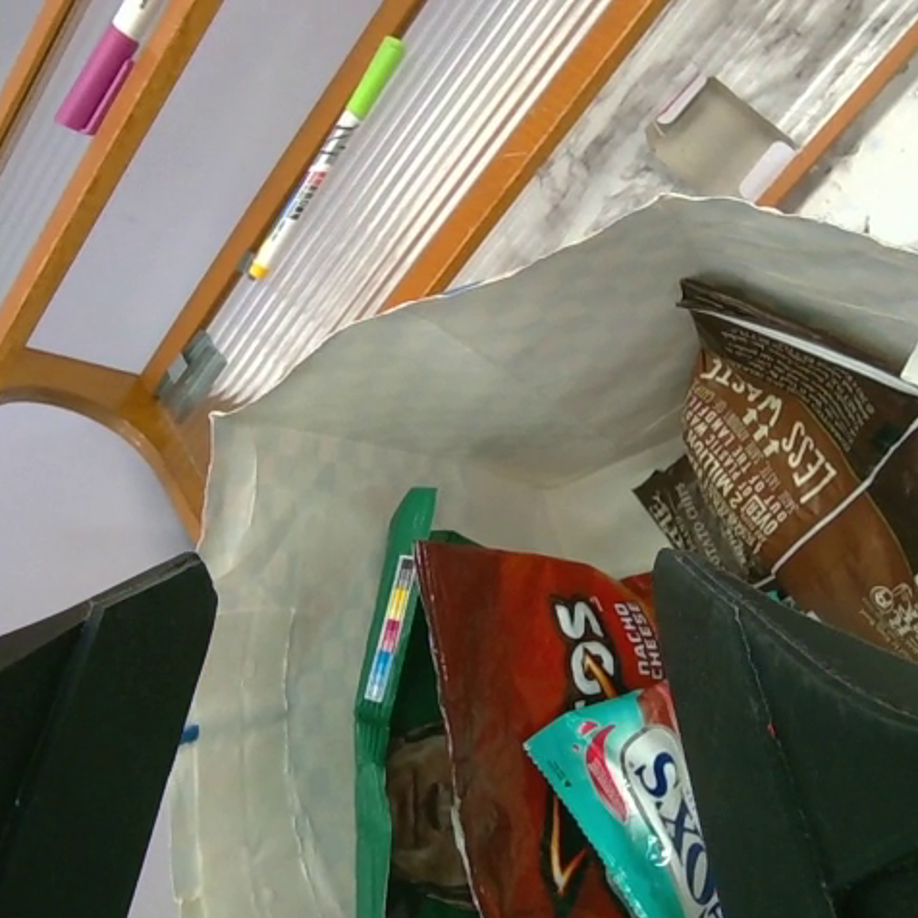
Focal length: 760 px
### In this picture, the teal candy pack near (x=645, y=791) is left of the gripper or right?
Right

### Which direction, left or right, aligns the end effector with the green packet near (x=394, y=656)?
Left

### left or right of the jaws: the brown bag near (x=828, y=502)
Right

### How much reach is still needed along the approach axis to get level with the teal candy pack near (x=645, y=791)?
7 mm

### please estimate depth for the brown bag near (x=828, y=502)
261 mm

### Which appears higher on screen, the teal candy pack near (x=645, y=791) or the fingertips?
The fingertips

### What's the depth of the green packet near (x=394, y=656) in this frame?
273 mm

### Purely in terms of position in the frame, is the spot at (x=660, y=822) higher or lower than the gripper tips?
Lower

